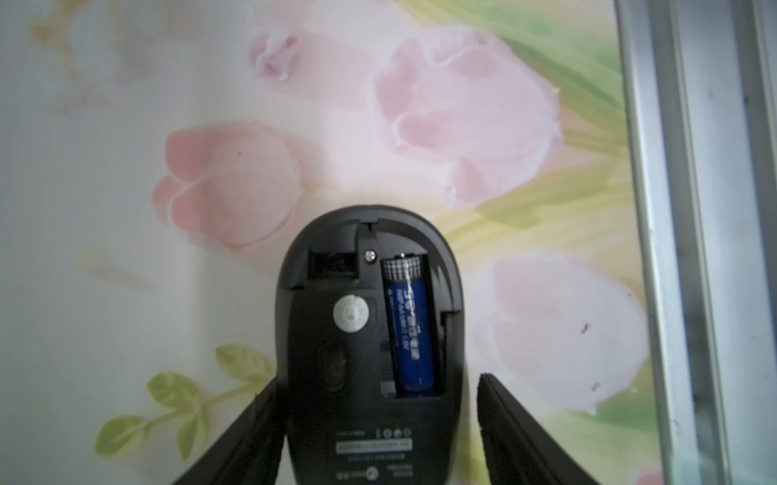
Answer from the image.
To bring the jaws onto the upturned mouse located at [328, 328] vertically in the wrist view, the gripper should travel 0.031 m up.
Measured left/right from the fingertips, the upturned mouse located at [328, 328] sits 0.016 m left.
